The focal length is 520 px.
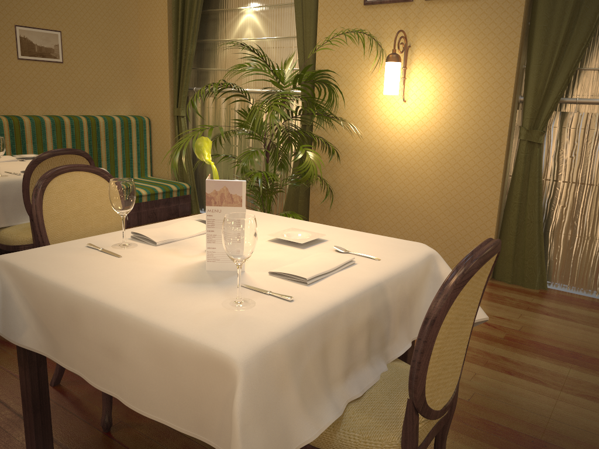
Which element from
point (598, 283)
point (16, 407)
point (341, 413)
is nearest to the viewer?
point (341, 413)

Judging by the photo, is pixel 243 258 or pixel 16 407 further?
pixel 16 407

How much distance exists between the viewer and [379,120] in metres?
4.19

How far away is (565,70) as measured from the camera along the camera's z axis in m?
3.39

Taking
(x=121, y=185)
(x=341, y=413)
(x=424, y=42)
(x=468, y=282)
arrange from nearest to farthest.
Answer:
(x=468, y=282) < (x=341, y=413) < (x=121, y=185) < (x=424, y=42)

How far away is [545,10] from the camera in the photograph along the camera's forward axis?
3.40 metres

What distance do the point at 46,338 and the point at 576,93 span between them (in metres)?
3.56

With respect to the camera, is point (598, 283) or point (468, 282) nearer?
point (468, 282)

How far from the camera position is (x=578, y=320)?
3.22 metres

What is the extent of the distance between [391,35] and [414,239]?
5.28 ft

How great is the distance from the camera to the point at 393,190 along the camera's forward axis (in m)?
4.22

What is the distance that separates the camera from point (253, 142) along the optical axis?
524cm

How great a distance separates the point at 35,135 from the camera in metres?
4.75

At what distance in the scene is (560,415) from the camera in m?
2.20

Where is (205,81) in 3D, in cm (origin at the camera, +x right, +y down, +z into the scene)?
(-101, -153, 554)

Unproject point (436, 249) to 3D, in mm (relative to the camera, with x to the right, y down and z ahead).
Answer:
(1079, 196, 4098)

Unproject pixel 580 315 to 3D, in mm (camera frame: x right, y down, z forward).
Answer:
(1780, 580, 3285)

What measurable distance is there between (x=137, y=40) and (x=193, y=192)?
177 centimetres

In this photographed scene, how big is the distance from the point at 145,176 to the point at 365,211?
2.74 metres

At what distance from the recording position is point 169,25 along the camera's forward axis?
5.41 metres

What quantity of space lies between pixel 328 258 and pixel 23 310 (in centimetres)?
93

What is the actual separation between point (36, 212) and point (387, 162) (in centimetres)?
281

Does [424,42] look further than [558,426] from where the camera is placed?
Yes
